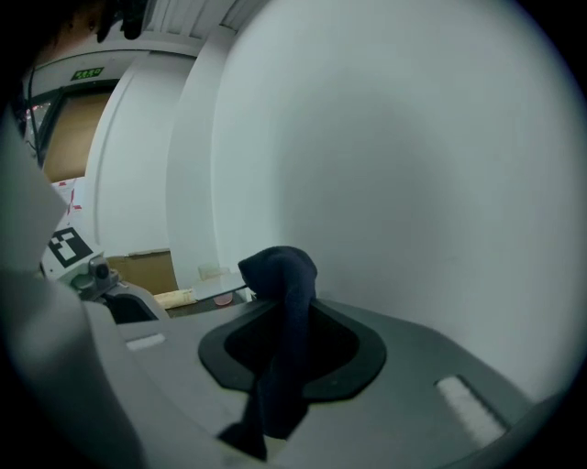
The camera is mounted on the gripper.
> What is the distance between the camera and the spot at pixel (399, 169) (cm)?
9.8 centimetres
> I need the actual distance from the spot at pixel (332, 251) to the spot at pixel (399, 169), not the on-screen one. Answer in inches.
4.4 inches
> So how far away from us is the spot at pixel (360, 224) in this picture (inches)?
5.2 inches
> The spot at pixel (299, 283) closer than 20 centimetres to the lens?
yep
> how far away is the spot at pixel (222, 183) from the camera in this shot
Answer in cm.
42.9 centimetres
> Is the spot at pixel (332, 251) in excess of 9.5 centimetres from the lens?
yep
